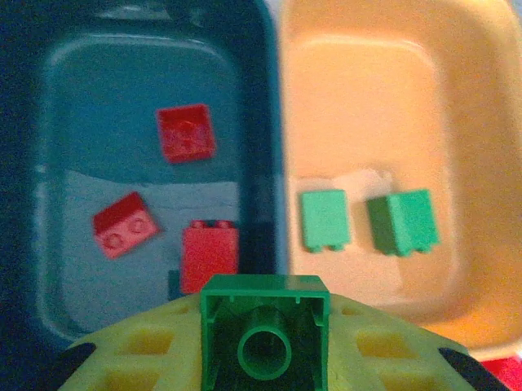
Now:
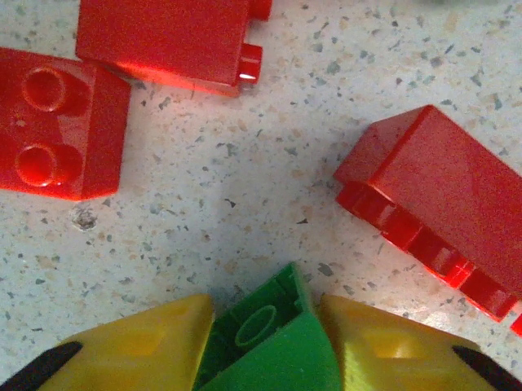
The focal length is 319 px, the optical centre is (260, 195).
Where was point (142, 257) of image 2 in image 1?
out of view
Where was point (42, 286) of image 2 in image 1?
out of view
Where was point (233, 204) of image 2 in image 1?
out of view
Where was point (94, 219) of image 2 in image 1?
out of view
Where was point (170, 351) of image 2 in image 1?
on the gripper
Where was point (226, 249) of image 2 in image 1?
out of view
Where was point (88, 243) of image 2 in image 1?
out of view
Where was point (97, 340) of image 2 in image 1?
on the gripper
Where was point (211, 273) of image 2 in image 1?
out of view
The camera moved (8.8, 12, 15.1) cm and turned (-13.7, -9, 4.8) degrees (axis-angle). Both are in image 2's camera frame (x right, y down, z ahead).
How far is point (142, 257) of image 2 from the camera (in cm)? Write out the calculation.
In image 1: out of view, so can't triangulate
Depth by eye ≈ 9.3 cm
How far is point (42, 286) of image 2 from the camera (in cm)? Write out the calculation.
In image 1: out of view, so can't triangulate
Depth by eye ≈ 9.4 cm
